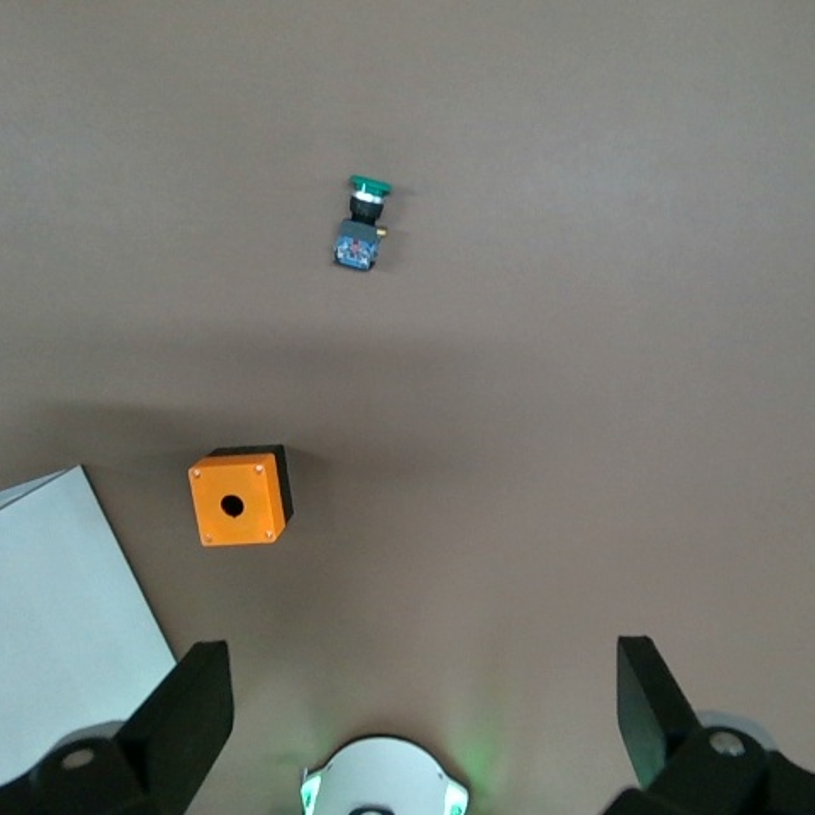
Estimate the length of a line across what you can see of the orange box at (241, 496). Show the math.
Real size ≈ 8.7 cm
Opposite edges: (194, 500), (289, 493)
Apparent size = √((289 - 194)² + (500 - 493)²) = 95 px
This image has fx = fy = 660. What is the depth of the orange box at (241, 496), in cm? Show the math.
Depth = focal length · real size / apparent size = 660 · 8.7 / 95 = 60.4 cm
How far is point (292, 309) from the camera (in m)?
0.626
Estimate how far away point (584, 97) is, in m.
0.573
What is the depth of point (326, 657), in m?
0.718
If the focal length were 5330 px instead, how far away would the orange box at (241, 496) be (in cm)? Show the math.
Depth = focal length · real size / apparent size = 5330 · 8.7 / 95 = 488.1 cm
